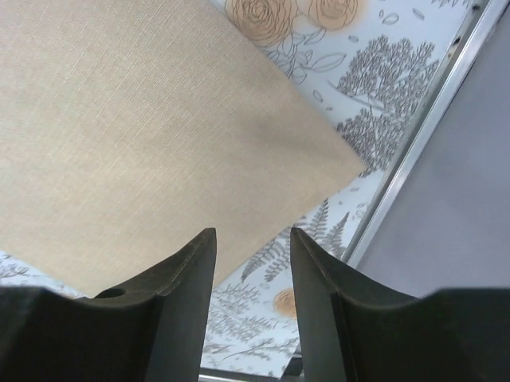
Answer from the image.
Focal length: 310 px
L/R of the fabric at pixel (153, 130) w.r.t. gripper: left
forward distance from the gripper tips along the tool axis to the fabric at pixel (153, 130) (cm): 8
